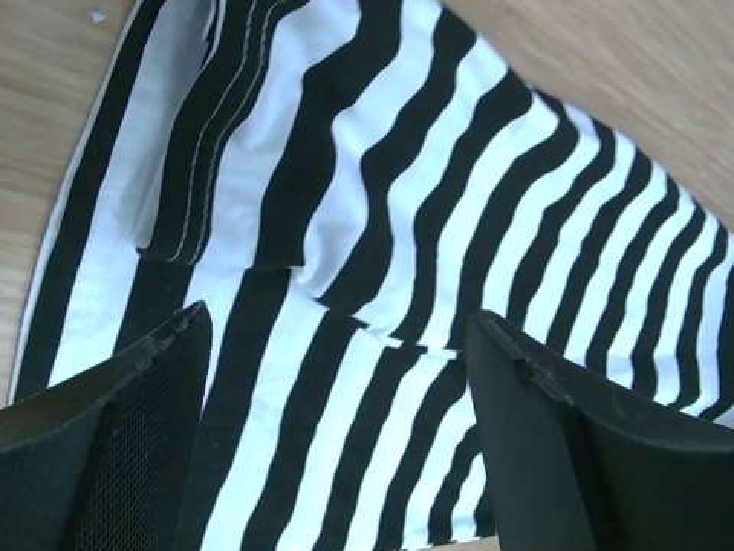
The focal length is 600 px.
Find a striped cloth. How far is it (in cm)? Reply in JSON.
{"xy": [312, 156], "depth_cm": 20.2}
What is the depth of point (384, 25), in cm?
18.5
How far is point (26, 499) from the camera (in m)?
0.061
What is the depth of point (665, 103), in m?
0.328
